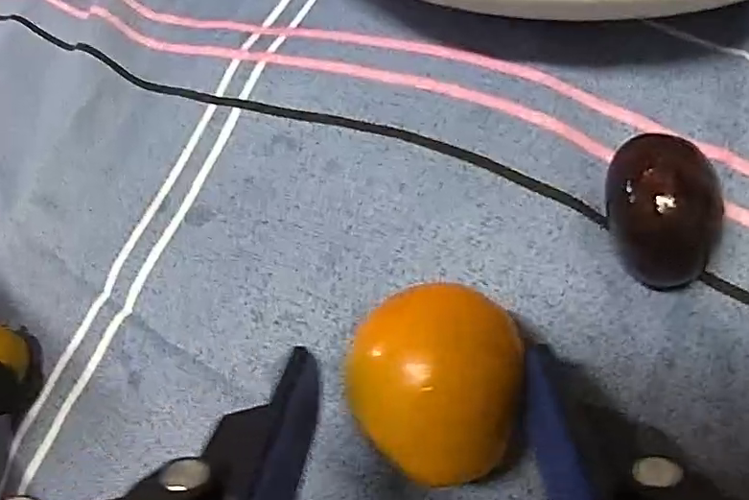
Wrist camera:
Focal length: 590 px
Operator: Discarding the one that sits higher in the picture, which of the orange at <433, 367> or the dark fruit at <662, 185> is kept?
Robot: the orange
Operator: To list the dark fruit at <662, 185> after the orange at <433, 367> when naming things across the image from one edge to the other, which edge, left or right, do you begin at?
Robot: left
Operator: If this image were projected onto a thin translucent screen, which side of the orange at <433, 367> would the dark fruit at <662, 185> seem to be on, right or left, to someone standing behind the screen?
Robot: left
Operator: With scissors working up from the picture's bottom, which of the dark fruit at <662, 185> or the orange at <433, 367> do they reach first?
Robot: the orange
